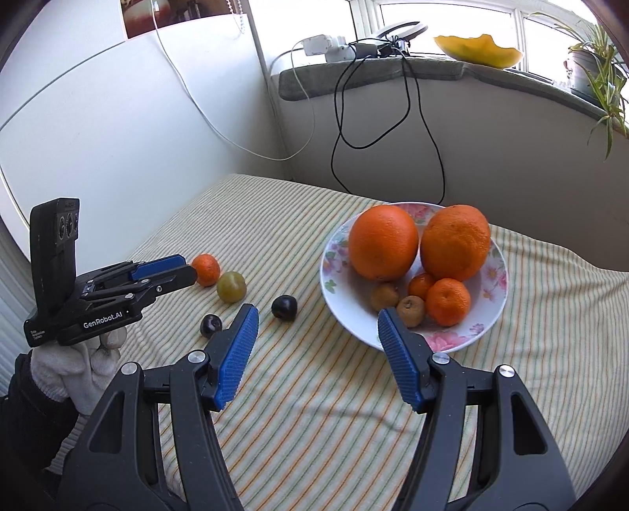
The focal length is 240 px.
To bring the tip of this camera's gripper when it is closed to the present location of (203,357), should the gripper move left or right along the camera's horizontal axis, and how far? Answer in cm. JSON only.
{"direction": "left", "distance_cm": 4.0}

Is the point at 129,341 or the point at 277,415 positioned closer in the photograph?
the point at 277,415

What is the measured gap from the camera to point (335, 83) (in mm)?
418

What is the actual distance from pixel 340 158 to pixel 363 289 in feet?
1.375

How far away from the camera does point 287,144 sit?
0.620 meters

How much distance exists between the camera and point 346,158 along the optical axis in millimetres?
543

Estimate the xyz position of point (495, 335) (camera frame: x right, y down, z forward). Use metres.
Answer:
(0.160, 0.077, 0.162)

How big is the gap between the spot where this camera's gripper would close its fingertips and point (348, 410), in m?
0.088

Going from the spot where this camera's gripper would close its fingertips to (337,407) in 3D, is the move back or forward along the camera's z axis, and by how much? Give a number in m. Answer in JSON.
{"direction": "forward", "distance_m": 0.023}

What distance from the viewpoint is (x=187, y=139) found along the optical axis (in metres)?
0.416

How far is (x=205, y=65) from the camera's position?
1.213 feet

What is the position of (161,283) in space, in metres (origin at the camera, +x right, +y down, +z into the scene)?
(-0.126, 0.029, 0.167)

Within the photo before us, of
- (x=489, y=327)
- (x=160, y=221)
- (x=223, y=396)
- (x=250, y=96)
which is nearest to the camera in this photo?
(x=223, y=396)

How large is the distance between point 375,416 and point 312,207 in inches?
11.02

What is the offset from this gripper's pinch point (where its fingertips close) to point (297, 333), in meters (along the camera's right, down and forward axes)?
(-0.018, 0.042, 0.084)

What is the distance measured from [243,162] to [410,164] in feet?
1.281

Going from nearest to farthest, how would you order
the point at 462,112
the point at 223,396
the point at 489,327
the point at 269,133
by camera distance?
the point at 223,396
the point at 489,327
the point at 462,112
the point at 269,133

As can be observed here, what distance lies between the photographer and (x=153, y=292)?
160 mm

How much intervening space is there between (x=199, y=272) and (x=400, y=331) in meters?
0.244

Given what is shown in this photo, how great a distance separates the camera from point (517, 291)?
18.2 cm

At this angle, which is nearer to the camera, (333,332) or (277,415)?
(277,415)

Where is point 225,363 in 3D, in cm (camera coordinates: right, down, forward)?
(-3.1, 3.9, 7.2)

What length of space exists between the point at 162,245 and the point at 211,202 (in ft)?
0.422

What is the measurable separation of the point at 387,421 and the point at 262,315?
0.156 metres

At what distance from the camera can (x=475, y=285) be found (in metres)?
0.186

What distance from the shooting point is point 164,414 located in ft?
0.517
